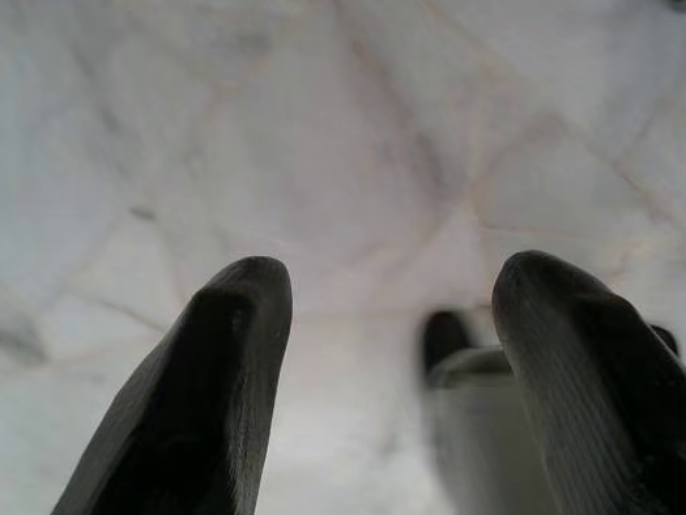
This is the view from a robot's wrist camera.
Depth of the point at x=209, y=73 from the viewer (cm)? 69.1 cm.
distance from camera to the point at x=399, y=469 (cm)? 67.4 cm.
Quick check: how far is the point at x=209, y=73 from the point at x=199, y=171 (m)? 0.129 m.
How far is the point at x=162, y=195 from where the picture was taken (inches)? 27.6 in.
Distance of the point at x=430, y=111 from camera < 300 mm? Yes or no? No.
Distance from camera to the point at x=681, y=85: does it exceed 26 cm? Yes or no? Yes.
